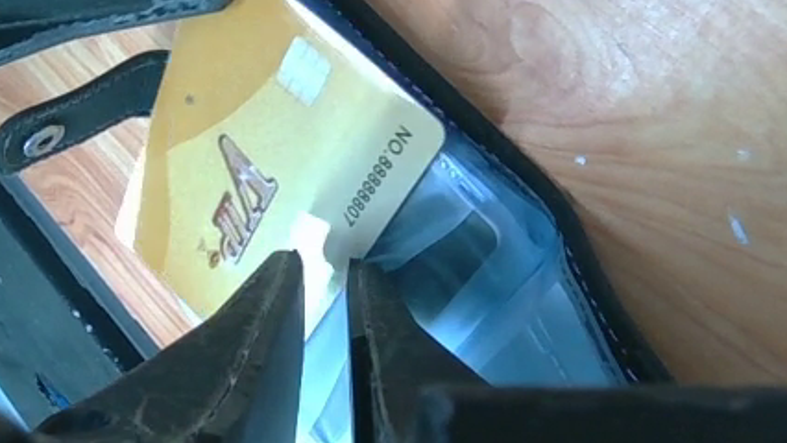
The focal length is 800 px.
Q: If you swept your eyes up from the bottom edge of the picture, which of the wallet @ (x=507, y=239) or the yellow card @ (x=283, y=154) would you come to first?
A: the wallet
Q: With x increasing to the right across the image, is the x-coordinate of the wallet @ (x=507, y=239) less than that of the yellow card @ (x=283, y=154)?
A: no
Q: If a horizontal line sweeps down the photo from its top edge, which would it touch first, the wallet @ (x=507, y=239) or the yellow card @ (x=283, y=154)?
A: the yellow card
